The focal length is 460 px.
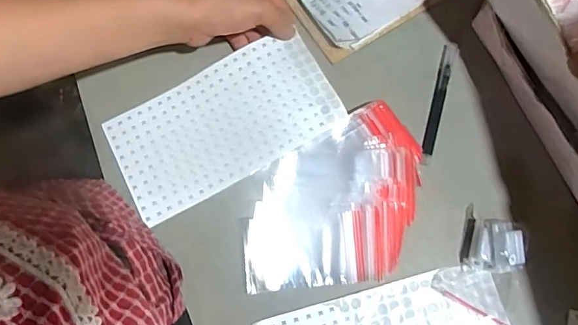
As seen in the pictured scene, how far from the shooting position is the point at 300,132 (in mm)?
464

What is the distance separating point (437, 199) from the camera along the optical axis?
0.47 meters

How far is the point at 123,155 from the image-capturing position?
48.3cm

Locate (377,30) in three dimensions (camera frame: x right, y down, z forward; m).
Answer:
(0.098, -0.146, 0.500)

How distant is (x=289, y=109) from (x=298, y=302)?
19.1cm

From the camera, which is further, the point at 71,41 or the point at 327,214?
the point at 327,214

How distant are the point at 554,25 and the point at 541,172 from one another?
0.507ft

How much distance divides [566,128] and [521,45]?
0.280 ft

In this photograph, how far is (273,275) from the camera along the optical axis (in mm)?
440

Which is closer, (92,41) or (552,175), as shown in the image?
(92,41)

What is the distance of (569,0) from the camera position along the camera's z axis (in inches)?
16.82

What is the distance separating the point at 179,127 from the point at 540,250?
15.14 inches

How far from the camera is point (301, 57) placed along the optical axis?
1.589 ft

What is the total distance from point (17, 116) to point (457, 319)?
127.3cm

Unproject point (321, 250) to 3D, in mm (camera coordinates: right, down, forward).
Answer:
(31, 85, 449)

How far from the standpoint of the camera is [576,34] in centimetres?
42.7

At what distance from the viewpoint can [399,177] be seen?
437 millimetres

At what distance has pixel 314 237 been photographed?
44.7cm

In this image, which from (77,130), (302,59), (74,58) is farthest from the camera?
(77,130)

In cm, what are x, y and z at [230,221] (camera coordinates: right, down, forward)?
(-5.9, 6.0, 46.5)

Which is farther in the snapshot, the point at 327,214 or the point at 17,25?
the point at 327,214

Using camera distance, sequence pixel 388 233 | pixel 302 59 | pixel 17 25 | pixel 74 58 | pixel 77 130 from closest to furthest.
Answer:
pixel 17 25 → pixel 74 58 → pixel 388 233 → pixel 302 59 → pixel 77 130

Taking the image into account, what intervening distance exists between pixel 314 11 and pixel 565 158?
29.2 cm
